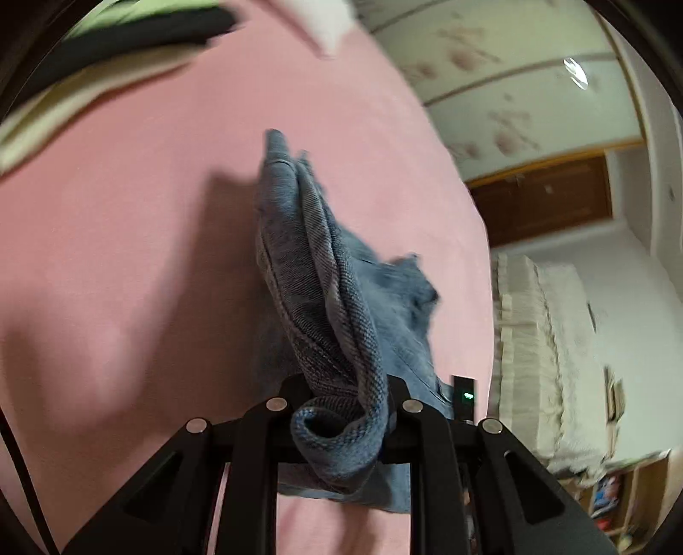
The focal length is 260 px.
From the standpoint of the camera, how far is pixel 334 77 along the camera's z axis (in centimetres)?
36.4

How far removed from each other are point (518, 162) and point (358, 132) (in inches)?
73.18

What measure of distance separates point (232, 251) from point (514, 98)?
80.77 inches

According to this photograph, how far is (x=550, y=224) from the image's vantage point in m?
2.09

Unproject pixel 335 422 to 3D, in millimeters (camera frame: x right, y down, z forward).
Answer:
(-2, 40, 73)

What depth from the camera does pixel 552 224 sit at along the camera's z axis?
81.39 inches

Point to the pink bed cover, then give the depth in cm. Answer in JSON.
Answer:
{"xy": [128, 256], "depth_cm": 11.2}

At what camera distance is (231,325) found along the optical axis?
0.16 m

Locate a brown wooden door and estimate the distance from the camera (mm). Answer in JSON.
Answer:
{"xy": [547, 197], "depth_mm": 1927}

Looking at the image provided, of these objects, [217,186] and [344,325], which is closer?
[344,325]

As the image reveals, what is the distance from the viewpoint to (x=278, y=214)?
114 millimetres

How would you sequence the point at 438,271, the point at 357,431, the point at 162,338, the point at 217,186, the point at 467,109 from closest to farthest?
1. the point at 357,431
2. the point at 162,338
3. the point at 217,186
4. the point at 438,271
5. the point at 467,109

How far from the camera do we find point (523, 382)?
1.09 m

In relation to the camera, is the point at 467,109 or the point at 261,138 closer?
the point at 261,138

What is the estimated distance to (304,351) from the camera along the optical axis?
0.09 meters

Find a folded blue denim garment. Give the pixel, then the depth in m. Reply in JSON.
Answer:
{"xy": [316, 299], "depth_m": 0.097}

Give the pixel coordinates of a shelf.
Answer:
[619, 491]

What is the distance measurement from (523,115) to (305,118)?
1.91 meters

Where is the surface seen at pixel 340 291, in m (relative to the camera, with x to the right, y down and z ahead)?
(0.000, 0.001, 0.091)

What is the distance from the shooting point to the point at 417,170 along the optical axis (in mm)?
547

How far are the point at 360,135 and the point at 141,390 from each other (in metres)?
0.42
